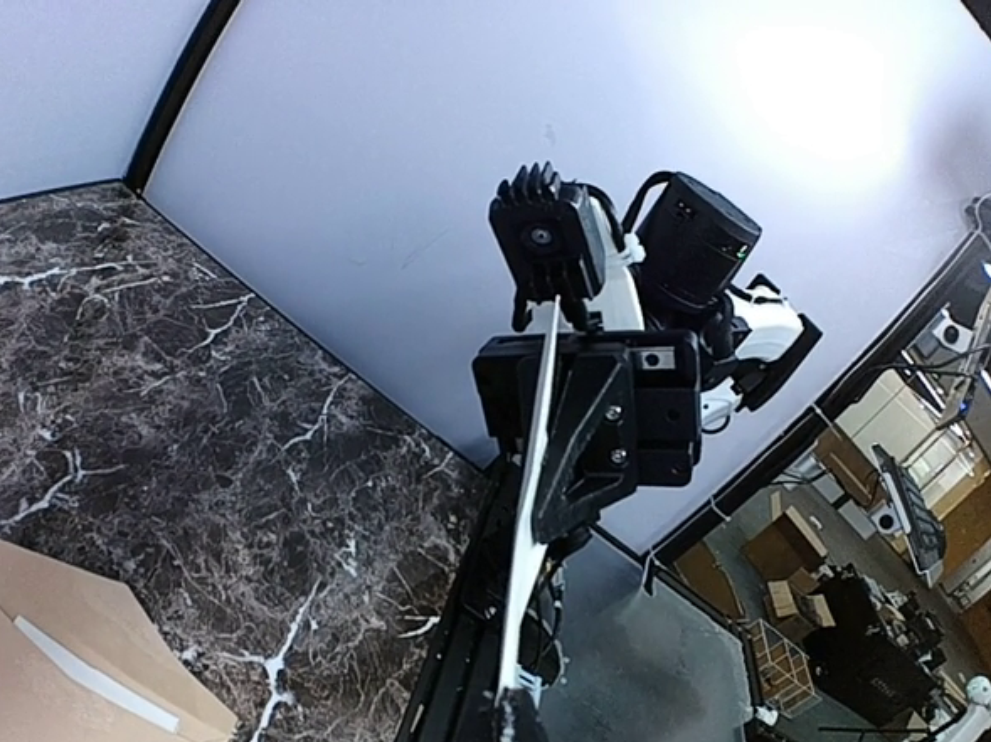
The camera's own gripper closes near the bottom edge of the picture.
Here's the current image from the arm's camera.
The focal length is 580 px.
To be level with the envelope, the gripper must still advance 100 mm.
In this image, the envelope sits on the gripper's left.
